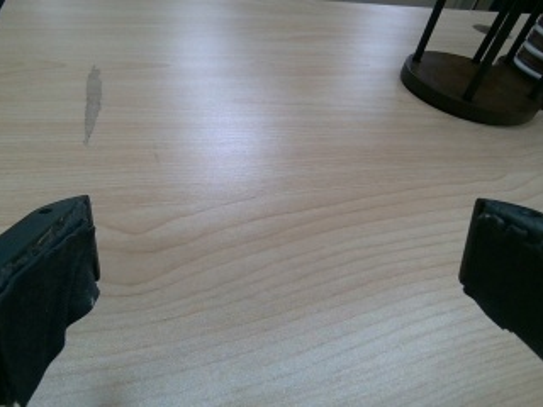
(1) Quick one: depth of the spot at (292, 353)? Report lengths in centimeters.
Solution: 12.7 centimeters.
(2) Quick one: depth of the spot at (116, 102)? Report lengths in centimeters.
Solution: 22.1 centimeters.
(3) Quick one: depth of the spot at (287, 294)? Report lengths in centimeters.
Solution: 14.4 centimeters.
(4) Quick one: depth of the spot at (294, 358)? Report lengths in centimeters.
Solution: 12.6 centimeters.
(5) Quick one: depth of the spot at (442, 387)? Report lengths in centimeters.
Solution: 12.9 centimeters.
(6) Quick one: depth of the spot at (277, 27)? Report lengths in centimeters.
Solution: 36.8 centimeters.
